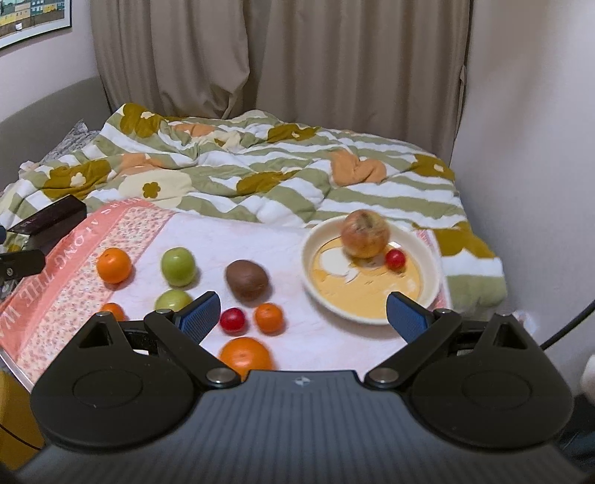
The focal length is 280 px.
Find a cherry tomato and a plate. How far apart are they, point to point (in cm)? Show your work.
Cherry tomato: pixel (395, 259), depth ≈ 38.1 cm
Plate: pixel (427, 256), depth ≈ 38.2 cm
Offset in the image plane ≈ 5.3 cm
Depth offset = 38.2 - 38.1 = 0.1 cm
Straight-line distance = √(offset in the image plane² + depth offset²) = √(5.3² + 0.1²) = 5.3 cm
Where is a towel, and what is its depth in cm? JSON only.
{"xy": [208, 238], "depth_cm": 43.7}
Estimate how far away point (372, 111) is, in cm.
135.9
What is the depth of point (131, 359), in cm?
5.5
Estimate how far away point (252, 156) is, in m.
1.056
